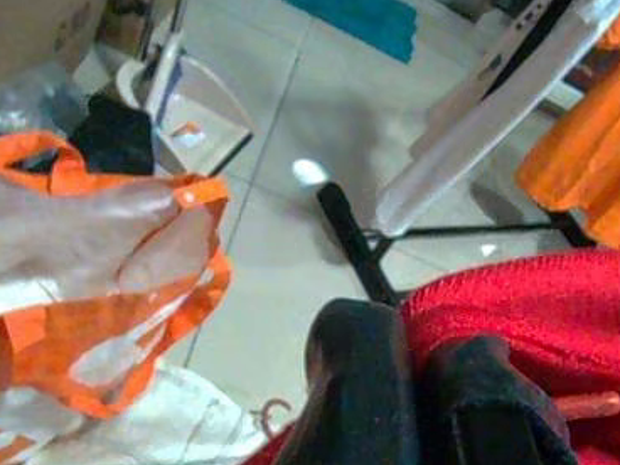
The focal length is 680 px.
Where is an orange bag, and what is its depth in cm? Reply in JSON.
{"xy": [31, 288], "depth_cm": 85.1}
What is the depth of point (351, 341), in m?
0.080
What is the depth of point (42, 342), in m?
0.578
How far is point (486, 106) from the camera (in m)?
0.930
